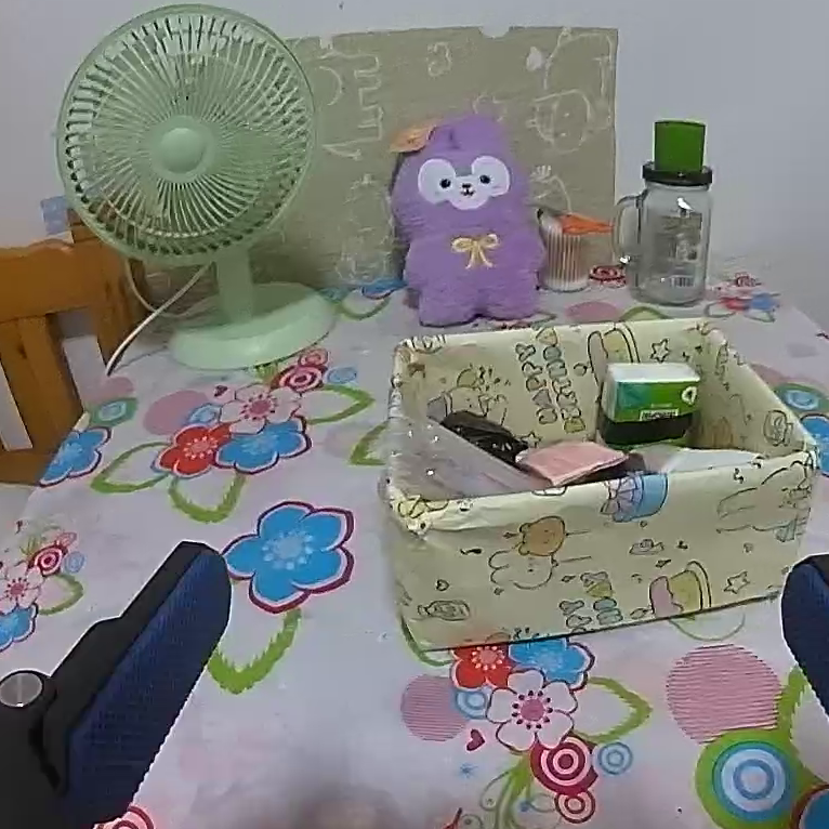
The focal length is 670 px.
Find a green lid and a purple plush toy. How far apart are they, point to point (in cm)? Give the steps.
Green lid: pixel (679, 142), depth ≈ 61.2 cm
Purple plush toy: pixel (474, 250), depth ≈ 62.7 cm
Offset across the image ≈ 22.7 cm
Depth offset = 62.7 - 61.2 = 1.5 cm
Total distance = sqrt(offset across the image^2 + depth offset^2) = sqrt(22.7^2 + 1.5^2) = 22.7 cm
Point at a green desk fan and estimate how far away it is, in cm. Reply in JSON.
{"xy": [185, 122], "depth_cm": 43.7}
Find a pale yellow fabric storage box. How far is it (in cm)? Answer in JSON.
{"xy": [577, 557], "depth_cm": 28.2}
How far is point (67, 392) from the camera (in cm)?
71.6
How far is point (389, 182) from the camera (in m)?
0.716
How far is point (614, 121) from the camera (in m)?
0.727
